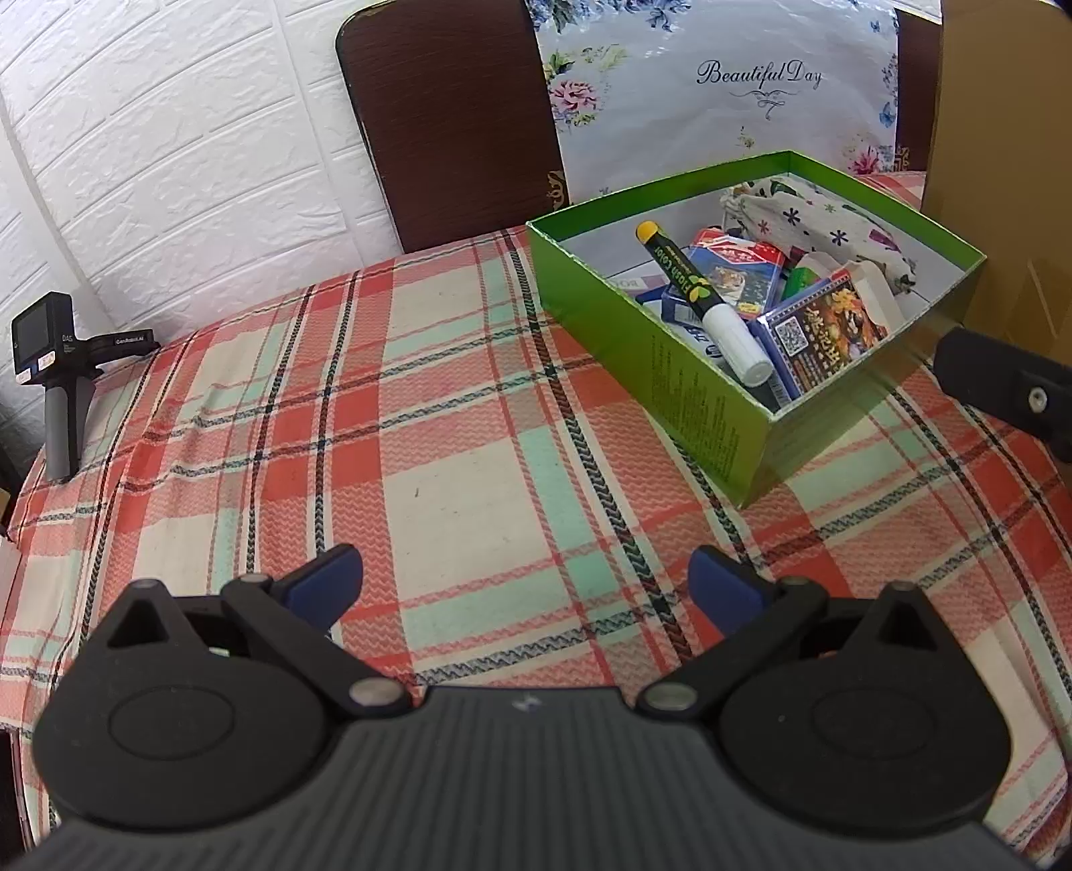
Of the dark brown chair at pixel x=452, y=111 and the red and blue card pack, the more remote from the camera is the dark brown chair.
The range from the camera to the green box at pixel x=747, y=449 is 19.9 cm.
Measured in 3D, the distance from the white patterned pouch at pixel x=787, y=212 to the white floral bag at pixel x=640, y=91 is 23.6 cm.
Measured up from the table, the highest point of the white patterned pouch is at 9.0 cm.
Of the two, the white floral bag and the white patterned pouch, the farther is the white floral bag.
